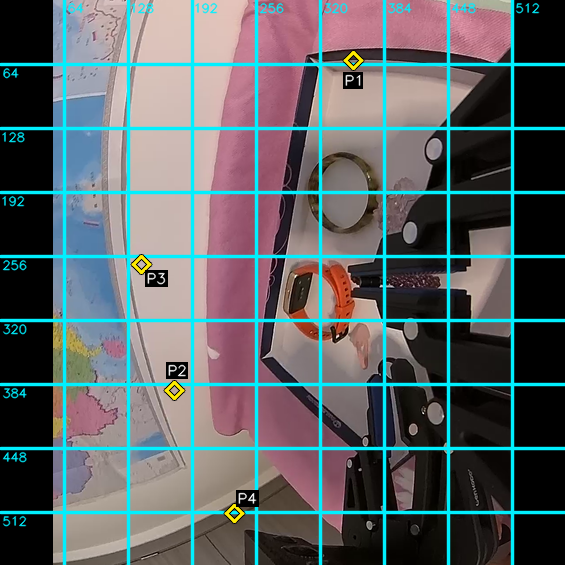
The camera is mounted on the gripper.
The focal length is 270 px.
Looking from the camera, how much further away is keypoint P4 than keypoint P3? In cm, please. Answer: That's about 71.2 cm.
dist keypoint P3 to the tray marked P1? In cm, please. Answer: I get 26.9 cm.
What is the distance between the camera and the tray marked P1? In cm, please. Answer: The camera is 13.5 cm from the tray marked P1.
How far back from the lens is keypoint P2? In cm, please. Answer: Keypoint P2 sits about 39.5 cm away.
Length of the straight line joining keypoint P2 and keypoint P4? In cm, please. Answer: ~113.7 cm
